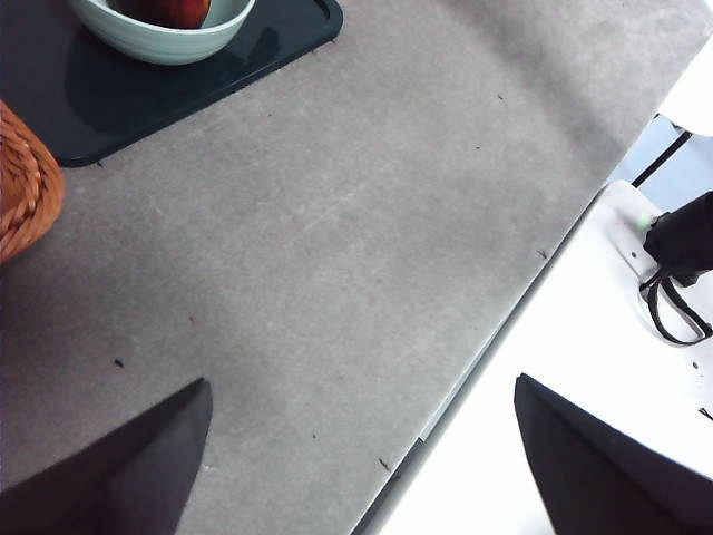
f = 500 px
**Question:** How far into the scene is the bowl near x=168, y=45, counting from the camera in cm?
**Answer:** 29.0 cm

**Question:** Can you estimate how far the bowl near x=168, y=45 is from the point at x=530, y=390 in cm?
**Answer:** 27.9 cm

**Question:** how far the point at x=416, y=409 from the point at x=547, y=342
(in cm)
**Answer:** 12.8 cm

**Question:** Tell me if the point at x=253, y=255 is beyond 18 cm from the camera.
**Answer:** Yes

**Question:** Which of the point at x=530, y=390 or the point at x=416, y=409 is the shorter distance from the camera?
**Answer:** The point at x=530, y=390

**Question:** Give me the direct distance from the point at x=474, y=259 to the point at x=501, y=388. (in cm)
**Answer:** 9.8 cm

